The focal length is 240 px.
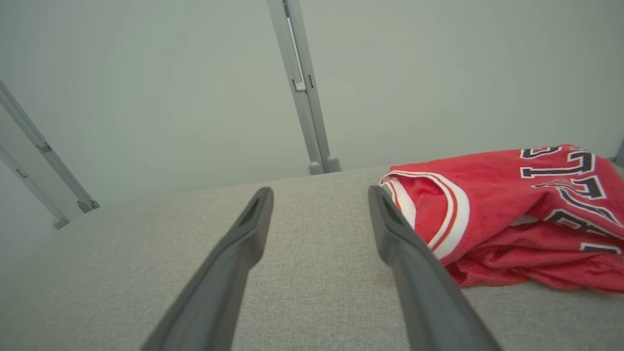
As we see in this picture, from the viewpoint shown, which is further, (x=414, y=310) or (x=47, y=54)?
(x=47, y=54)

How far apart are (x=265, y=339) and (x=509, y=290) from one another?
221mm

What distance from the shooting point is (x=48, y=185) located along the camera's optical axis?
82.5 cm

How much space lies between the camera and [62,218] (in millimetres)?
846

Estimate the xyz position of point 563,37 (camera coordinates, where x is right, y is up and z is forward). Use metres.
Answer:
(0.614, 0.332, 0.543)

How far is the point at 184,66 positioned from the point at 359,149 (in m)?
0.56

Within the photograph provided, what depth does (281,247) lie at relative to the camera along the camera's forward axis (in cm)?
30.6

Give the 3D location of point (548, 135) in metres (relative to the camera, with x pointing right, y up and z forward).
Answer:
(0.678, 0.110, 0.656)

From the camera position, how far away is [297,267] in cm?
27.4

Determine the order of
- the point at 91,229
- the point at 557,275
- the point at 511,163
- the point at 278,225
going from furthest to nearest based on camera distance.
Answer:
1. the point at 91,229
2. the point at 278,225
3. the point at 511,163
4. the point at 557,275

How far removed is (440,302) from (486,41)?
0.74 metres

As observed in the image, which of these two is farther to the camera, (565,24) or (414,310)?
(565,24)

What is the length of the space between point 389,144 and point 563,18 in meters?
0.50

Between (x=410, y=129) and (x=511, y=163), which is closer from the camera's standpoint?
(x=511, y=163)

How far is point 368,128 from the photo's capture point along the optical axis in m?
0.71

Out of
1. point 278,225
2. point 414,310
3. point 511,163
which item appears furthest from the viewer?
point 278,225

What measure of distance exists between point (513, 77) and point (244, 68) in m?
0.71

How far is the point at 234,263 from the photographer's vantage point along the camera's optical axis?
0.233 feet

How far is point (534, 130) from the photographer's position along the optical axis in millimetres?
655

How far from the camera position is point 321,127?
720 mm

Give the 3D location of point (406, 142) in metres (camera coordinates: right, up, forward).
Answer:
(0.285, 0.095, 0.713)

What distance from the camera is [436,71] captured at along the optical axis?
61.4cm

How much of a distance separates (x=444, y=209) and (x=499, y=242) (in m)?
0.05
